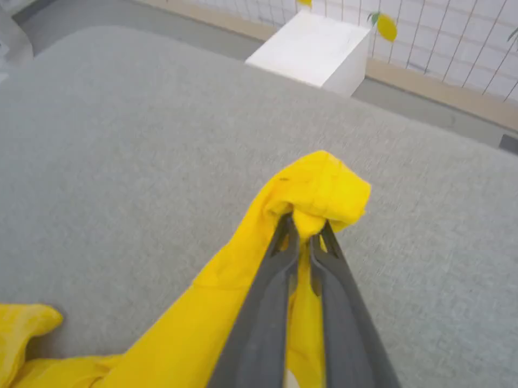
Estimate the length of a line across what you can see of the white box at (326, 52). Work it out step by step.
Real size ≈ 25.7 cm
Edges: (273, 35), (365, 65)
Apparent size = √((365 − 273)² + (65 − 35)²) = 97 px
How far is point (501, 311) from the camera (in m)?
0.16
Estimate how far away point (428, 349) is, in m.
0.15
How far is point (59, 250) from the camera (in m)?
0.21
